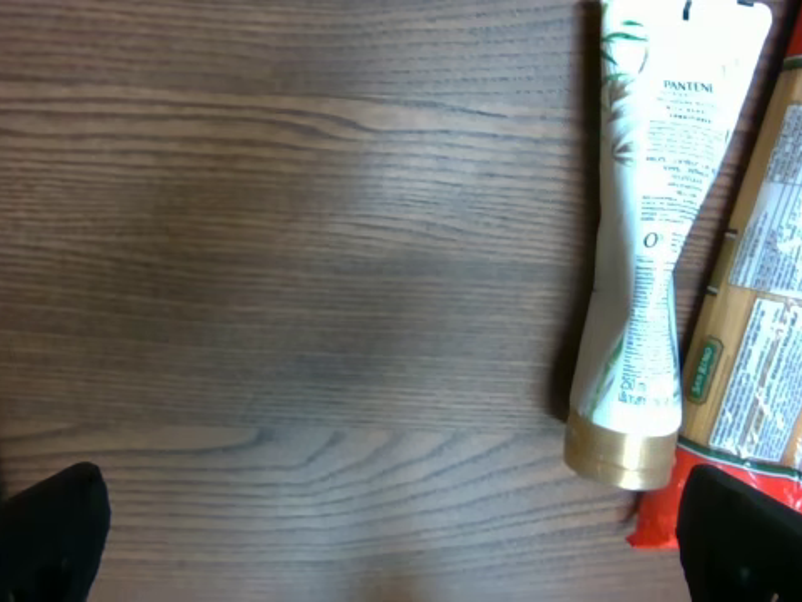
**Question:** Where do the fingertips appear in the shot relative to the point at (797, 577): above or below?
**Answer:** above

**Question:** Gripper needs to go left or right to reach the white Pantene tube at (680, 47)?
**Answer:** right

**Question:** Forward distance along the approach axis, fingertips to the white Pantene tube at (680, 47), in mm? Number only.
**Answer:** 172

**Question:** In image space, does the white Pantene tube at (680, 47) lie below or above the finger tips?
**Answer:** above

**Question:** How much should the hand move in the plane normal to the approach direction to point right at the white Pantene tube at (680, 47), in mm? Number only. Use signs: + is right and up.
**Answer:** 121, 69

